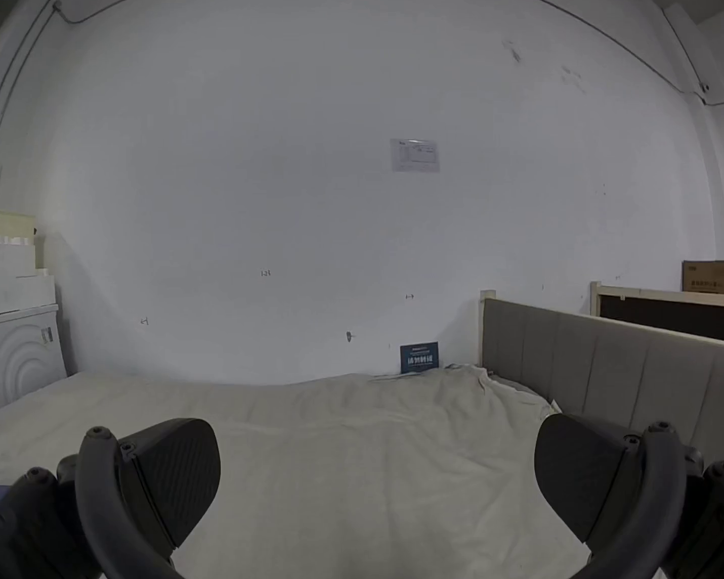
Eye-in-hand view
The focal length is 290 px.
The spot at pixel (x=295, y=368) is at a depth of 1.19 m.
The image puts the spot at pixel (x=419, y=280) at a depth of 1.23 m.
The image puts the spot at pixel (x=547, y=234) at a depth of 1.29 m.
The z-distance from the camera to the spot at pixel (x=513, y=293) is 1.28 m.
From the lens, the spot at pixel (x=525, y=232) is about 1.27 m away.
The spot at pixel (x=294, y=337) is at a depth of 1.19 m.
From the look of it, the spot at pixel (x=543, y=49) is 1.22 m from the camera.
